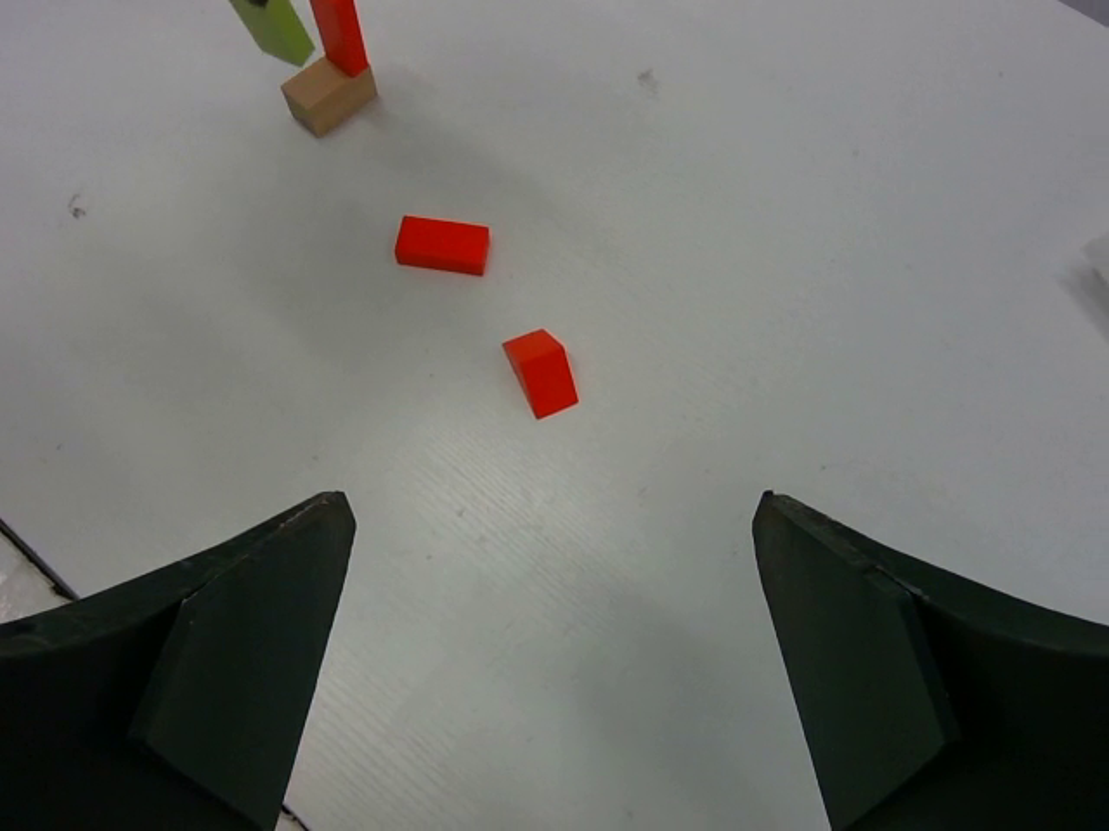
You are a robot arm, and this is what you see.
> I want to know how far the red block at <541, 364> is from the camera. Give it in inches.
13.8 inches
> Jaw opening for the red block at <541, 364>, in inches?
1.0 inches
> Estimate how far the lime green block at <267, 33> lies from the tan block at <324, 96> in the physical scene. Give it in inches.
4.0 inches
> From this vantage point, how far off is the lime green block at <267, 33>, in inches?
11.7 inches
